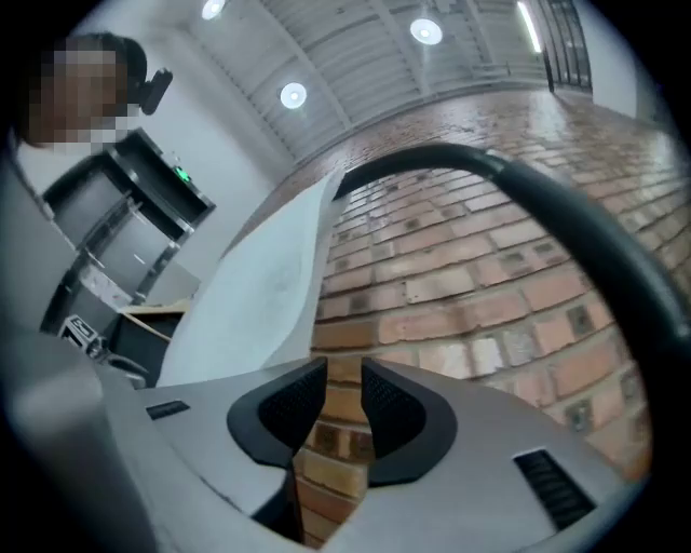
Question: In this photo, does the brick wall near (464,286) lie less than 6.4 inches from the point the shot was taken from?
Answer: No.

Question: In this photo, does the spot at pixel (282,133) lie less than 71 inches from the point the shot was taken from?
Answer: No.

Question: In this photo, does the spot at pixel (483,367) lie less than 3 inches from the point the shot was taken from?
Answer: No.

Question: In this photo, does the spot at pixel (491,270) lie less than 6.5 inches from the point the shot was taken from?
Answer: No.

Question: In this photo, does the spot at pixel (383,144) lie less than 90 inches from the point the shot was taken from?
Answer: Yes.

